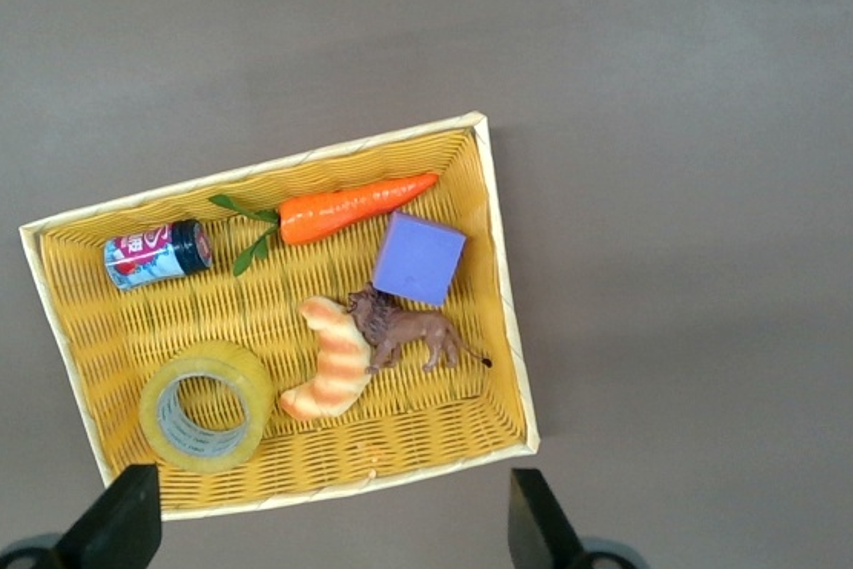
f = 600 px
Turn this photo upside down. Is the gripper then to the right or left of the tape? Left
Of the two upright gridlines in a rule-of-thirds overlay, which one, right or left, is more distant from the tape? Right
